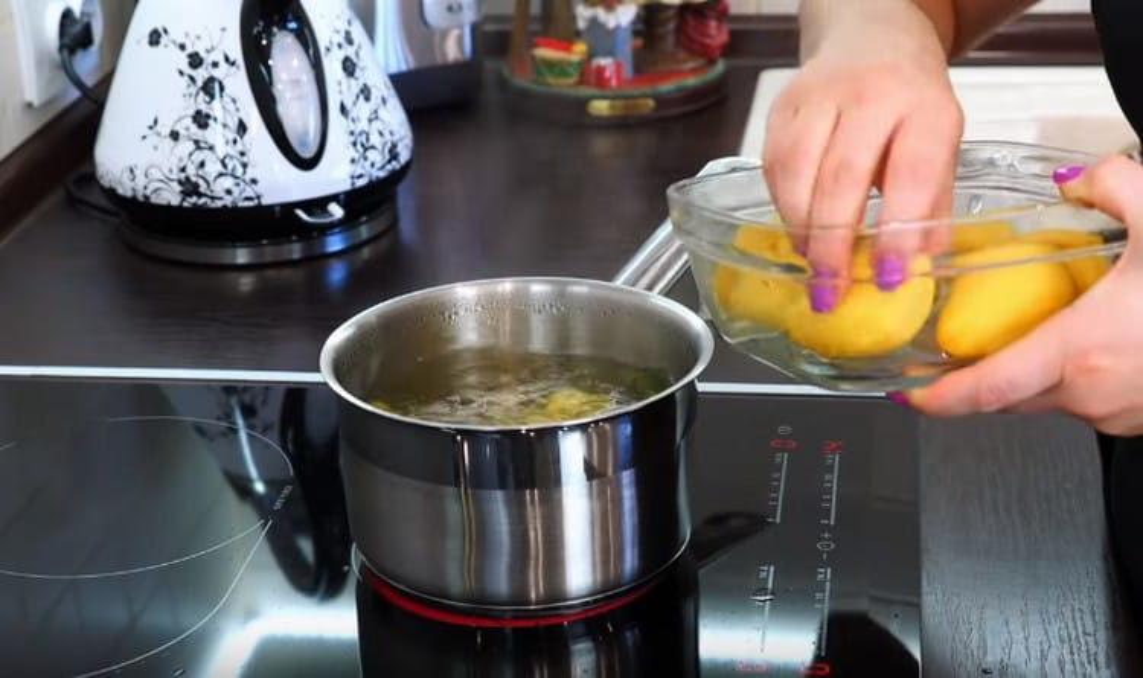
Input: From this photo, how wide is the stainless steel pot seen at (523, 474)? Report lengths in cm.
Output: 16.0 cm.
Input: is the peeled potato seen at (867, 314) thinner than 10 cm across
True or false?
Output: True.
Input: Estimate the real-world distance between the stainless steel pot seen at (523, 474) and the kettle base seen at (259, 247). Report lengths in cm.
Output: 53.0 cm.
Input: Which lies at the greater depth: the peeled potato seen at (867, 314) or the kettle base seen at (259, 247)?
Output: The kettle base.
